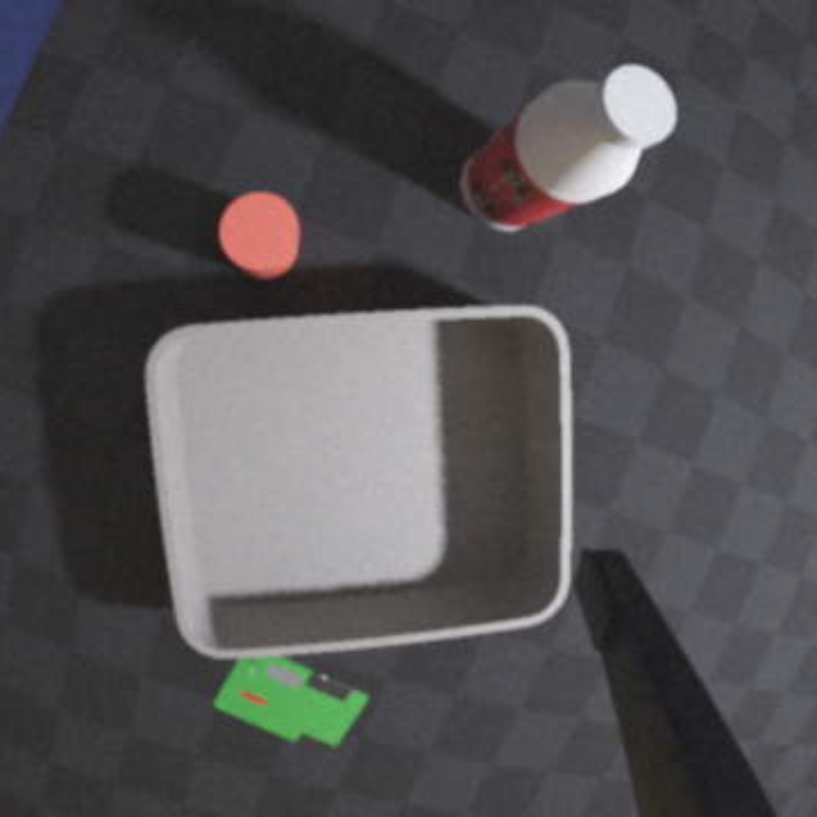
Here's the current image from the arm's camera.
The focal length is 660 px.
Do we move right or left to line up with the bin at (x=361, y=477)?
Right
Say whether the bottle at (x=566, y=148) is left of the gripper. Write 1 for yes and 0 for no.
0
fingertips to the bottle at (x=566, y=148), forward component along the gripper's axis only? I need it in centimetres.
Approx. 18.9 centimetres
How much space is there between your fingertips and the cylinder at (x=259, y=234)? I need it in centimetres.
Approx. 23.5 centimetres
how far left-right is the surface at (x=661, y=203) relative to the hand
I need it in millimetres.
Right by 208 millimetres
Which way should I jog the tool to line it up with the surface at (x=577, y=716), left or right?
Right
